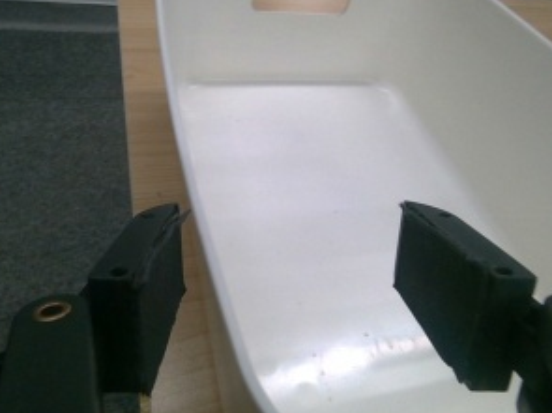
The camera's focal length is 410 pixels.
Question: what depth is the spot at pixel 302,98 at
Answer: approximately 317 millimetres

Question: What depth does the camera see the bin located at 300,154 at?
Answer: approximately 276 millimetres

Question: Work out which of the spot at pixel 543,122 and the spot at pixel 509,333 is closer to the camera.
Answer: the spot at pixel 509,333

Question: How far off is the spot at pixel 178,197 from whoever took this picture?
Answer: approximately 233 millimetres

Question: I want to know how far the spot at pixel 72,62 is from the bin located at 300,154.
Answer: approximately 1247 millimetres

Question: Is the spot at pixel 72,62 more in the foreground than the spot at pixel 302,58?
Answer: no

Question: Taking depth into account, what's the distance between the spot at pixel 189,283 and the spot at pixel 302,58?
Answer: approximately 200 millimetres

